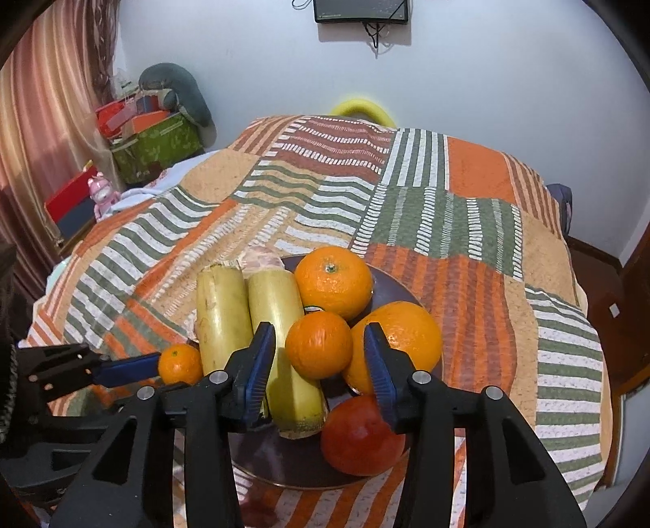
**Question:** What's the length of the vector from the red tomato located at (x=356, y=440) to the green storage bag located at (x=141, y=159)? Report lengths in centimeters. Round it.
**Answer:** distance from the red tomato located at (x=356, y=440) to the green storage bag located at (x=141, y=159) is roughly 152 centimeters

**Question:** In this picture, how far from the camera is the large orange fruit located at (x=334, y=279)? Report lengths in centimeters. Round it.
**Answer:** From where the picture was taken, the large orange fruit located at (x=334, y=279) is about 18 centimeters away.

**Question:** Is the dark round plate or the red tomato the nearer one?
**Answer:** Of the two, the dark round plate and the red tomato, the one nearest the camera is the red tomato.

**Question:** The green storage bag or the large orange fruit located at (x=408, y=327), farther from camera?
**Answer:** Of the green storage bag and the large orange fruit located at (x=408, y=327), the camera is farther from the green storage bag.

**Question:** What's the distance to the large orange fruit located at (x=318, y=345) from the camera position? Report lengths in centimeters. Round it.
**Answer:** The image puts the large orange fruit located at (x=318, y=345) at a depth of 12 centimeters.

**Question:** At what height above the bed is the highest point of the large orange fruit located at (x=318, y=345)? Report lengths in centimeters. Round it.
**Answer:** The top of the large orange fruit located at (x=318, y=345) is 6 centimeters above the bed.

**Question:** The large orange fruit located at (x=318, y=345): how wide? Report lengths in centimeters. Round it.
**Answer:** The physical width of the large orange fruit located at (x=318, y=345) comes out to 4 centimeters.

